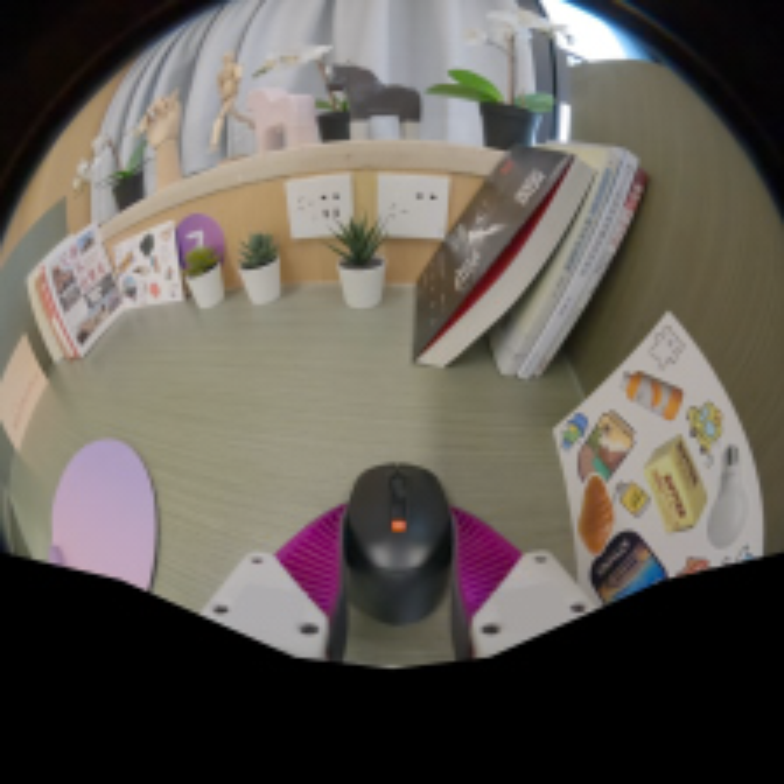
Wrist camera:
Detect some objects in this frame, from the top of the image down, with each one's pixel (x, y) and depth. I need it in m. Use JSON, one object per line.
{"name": "white power outlet", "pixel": [407, 204], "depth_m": 0.334}
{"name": "white power outlet", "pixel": [316, 204], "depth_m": 0.337}
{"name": "book", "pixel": [526, 204], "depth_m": 0.188}
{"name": "purple round card", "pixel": [194, 232], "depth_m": 0.362}
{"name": "small potted succulent", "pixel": [260, 257], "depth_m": 0.356}
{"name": "small potted succulent", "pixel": [362, 271], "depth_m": 0.335}
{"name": "small potted succulent", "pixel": [204, 278], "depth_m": 0.363}
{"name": "book", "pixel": [579, 299], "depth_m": 0.222}
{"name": "book", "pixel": [516, 334], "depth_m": 0.269}

